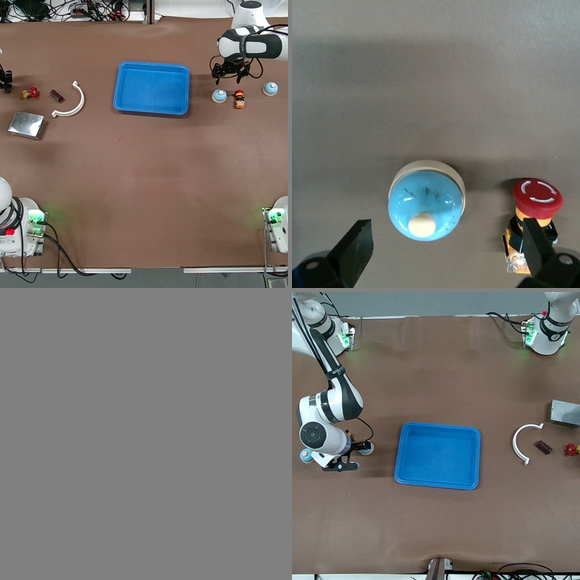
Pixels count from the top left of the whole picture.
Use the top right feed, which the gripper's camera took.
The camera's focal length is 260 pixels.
Query: to point at the blue bell @ (427, 208) how must the gripper move in left right and up down
Result: 0.016 meters left; 0.000 meters up
Query: The blue bell @ (427, 208) — depth?
Result: 0.187 meters
